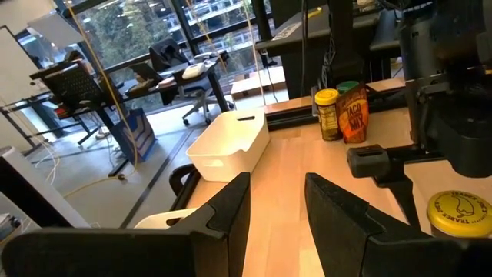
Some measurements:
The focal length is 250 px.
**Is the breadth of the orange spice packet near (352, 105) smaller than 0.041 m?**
No

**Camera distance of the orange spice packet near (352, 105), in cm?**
48.9 cm

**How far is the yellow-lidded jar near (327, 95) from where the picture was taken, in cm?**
51.0 cm

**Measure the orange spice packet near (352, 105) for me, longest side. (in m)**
0.111 m

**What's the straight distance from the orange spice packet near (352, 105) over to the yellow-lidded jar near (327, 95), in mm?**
53 mm

